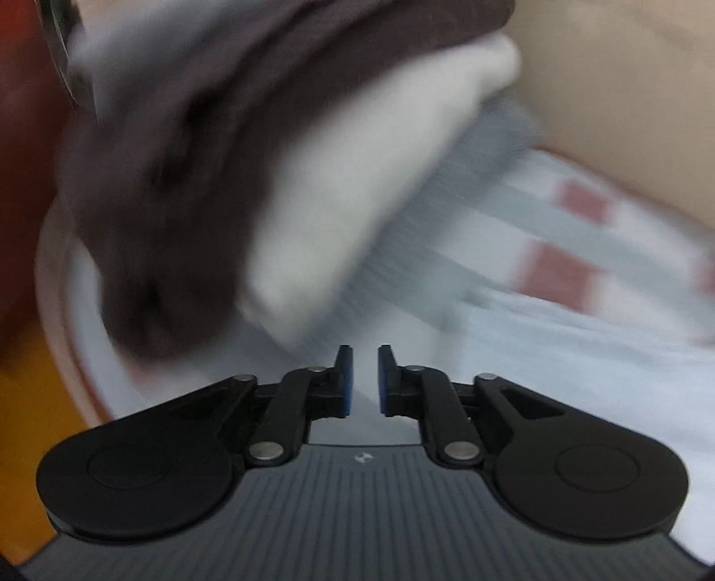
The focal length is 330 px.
how far point [464, 273] from point [208, 424]
Measure in millimeters. Tell me briefly. -> I'd say 243 millimeters.
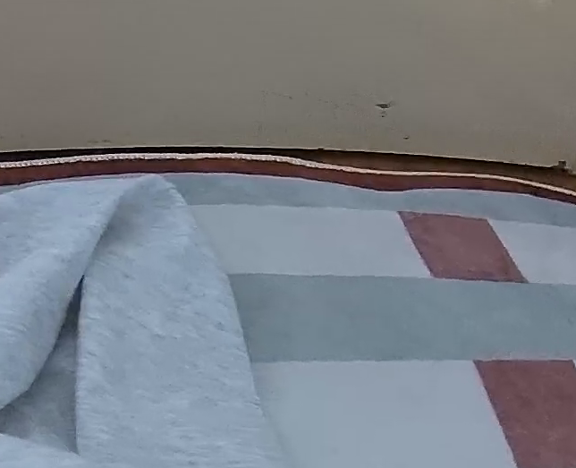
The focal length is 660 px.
how far point [292, 340] from point [326, 316]
Measure in millimeters. Tell me briefly. -> I'd say 27 millimeters.
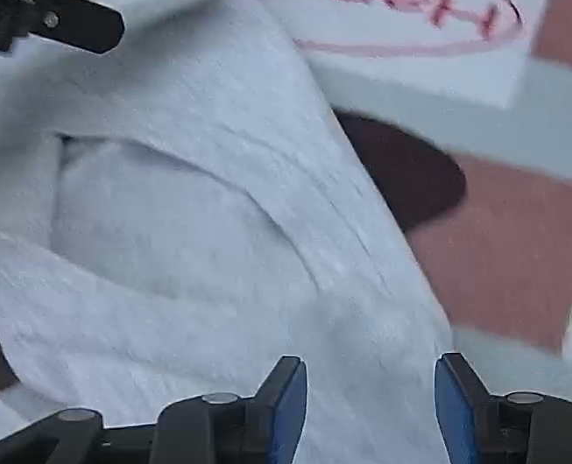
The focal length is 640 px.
how far point [28, 151] from point [553, 420]
Measure in millimeters. Tell me briefly. -> I'd say 257 millimeters.
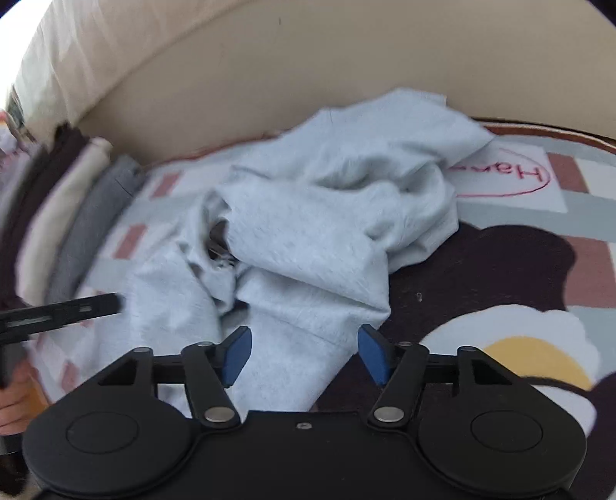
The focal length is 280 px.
how far point [473, 365] from point [484, 111]
Measure in millimeters. Tell me briefly. -> I'd say 368 millimeters.
